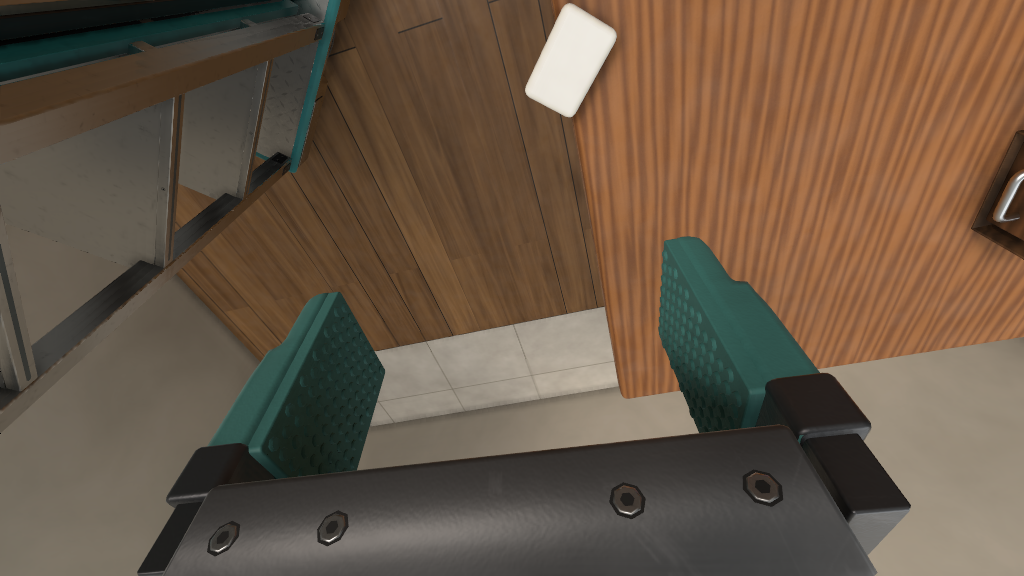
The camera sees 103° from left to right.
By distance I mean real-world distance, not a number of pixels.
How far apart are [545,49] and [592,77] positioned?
0.178 ft

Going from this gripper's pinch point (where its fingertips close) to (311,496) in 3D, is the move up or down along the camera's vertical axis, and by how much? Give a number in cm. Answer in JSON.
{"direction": "down", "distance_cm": 2.5}

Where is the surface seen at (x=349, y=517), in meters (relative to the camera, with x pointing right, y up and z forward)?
(-0.024, -0.035, 0.062)

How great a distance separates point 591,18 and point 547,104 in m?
0.084

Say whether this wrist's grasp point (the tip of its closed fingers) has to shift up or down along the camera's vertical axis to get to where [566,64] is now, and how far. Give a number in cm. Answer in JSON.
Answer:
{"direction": "up", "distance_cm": 22.9}

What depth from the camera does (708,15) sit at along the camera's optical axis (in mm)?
397

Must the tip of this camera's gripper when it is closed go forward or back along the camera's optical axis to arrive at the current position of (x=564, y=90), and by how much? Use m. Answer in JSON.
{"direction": "forward", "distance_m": 0.291}

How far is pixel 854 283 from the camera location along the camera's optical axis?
59.5 centimetres

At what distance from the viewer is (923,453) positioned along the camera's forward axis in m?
1.381

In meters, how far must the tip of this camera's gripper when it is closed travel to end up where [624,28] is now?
0.394

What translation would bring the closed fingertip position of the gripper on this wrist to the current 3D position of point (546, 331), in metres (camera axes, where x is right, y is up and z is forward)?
(0.143, -0.170, 1.558)

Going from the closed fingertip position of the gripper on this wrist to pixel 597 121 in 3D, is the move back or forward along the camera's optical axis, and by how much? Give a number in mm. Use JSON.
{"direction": "forward", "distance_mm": 327}

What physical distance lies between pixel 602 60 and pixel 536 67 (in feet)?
0.213

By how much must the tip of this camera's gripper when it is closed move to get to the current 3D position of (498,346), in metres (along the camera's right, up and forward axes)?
(-0.056, -0.239, 1.614)

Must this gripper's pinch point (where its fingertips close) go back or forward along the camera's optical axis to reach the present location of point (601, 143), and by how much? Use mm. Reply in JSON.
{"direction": "forward", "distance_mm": 342}

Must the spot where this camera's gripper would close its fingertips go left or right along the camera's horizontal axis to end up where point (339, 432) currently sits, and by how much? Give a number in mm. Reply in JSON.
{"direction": "left", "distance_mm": 46}

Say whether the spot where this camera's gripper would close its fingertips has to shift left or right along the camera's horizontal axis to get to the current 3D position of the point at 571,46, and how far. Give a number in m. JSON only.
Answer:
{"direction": "right", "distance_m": 0.059}

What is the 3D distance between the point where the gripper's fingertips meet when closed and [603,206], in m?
0.423

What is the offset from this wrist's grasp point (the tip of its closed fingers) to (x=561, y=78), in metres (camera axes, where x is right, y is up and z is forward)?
(0.051, 0.219, 0.284)

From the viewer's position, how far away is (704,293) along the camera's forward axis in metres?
0.095
